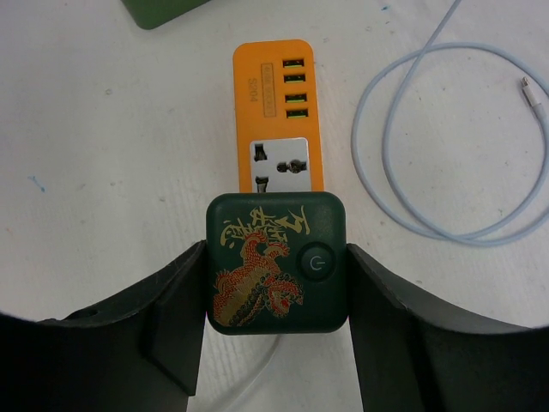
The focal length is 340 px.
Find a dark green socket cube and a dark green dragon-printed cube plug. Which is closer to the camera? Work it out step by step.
Dark green socket cube: at (159, 15), depth: about 22.7 cm
Dark green dragon-printed cube plug: at (277, 245), depth: about 13.1 cm
Depths: 13.1 < 22.7
Answer: dark green dragon-printed cube plug
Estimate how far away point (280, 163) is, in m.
0.194
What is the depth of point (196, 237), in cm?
22.2
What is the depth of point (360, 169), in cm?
22.0
